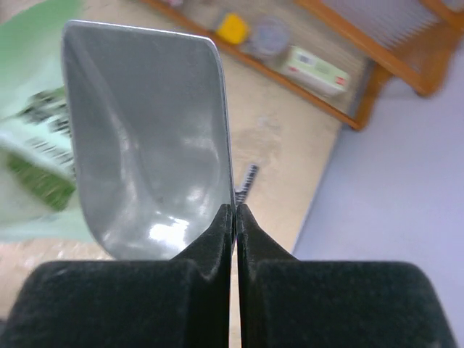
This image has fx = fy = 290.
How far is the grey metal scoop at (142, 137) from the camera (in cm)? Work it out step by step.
True size: about 7.0 cm
Opposite edges: (73, 144), (228, 130)
Apparent size = sqrt((228 - 73)^2 + (144 - 130)^2) = 156 px
Depth = focal length * true size / apparent size = 290 * 7.0 / 156 = 13.0 cm
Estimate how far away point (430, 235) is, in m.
0.354
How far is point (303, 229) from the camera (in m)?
0.573
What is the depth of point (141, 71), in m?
0.113
